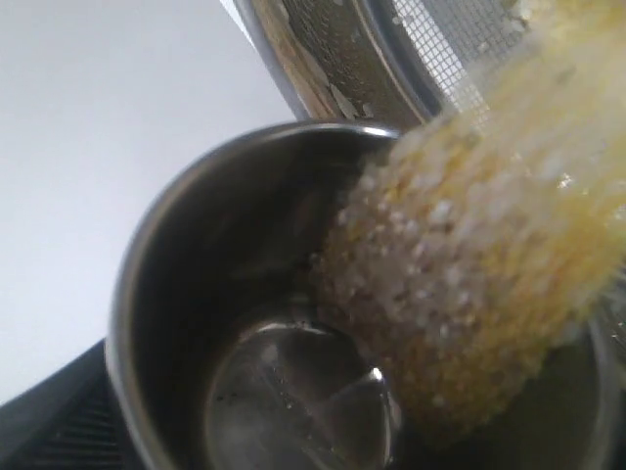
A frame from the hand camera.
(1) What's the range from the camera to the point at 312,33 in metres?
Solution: 0.162
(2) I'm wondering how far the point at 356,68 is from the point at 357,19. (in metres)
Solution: 0.016
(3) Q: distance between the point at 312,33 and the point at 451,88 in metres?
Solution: 0.050
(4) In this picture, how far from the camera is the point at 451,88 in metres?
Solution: 0.162
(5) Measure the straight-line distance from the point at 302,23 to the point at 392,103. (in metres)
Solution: 0.040
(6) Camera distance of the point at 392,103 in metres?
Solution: 0.166
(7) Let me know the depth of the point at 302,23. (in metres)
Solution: 0.160
